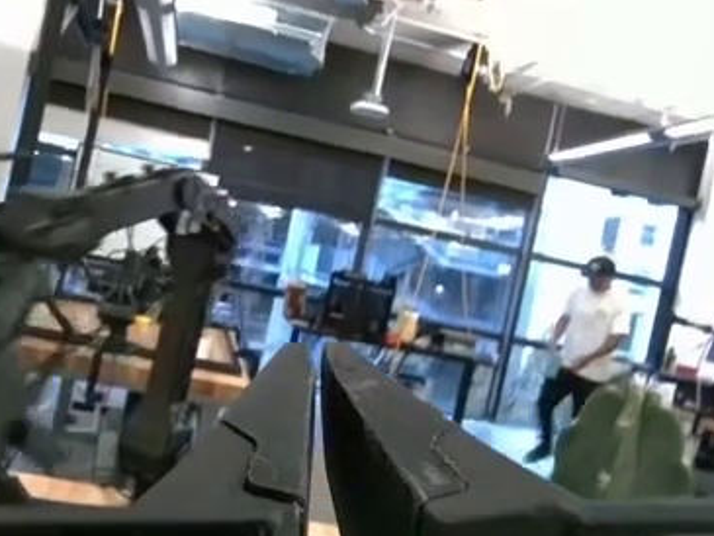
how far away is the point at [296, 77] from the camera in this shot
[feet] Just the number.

15.4

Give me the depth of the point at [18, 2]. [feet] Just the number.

12.7

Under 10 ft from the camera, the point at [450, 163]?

no

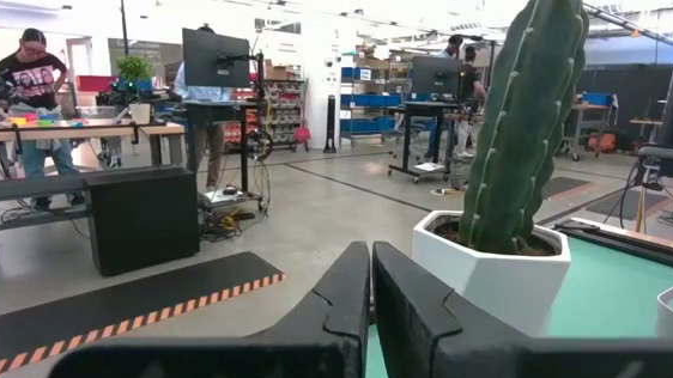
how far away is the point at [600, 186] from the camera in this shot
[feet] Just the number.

14.2

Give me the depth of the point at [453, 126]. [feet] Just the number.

15.9

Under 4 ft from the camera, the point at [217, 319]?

no

